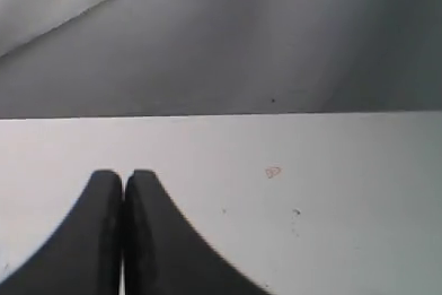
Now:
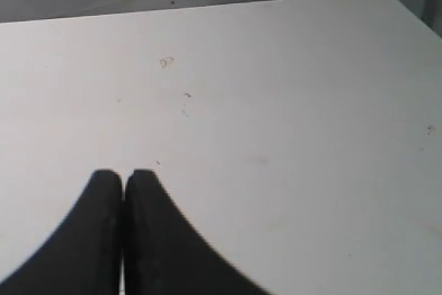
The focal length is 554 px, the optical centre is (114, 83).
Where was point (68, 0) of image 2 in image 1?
[167, 93]
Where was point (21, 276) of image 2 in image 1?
on the gripper
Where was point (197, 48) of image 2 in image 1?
[305, 159]
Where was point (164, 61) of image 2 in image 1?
[270, 171]
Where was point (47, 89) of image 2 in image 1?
hidden
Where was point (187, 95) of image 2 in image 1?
[296, 211]
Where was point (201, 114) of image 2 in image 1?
[312, 235]
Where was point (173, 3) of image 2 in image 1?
[273, 102]
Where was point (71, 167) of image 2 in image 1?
hidden
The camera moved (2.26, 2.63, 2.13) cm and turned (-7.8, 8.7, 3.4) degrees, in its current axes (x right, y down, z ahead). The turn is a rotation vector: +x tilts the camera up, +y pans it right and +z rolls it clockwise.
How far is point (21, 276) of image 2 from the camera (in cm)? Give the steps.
Match in image 1: it moves with the camera, so can't triangulate
Depth ≈ 7.5 cm
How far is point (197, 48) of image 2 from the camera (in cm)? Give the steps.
Match in image 1: (305, 159)
Lens distortion: small
With the camera's turn undone = (305, 159) rotated by (7.8, -8.7, -3.4) degrees = (215, 73)
Parallax in y = 73 - 48 = 25 px
Pixels from centre = 73 - 83 = -10 px
Depth = (focal length × move down - pixels from centre × move ahead) / parallax = (554 × 2.63 - (-10) × 2.13) / 25 = (1457.02 - (-21.3)) / 25 = 1478.32 / 25 = 59.1 cm
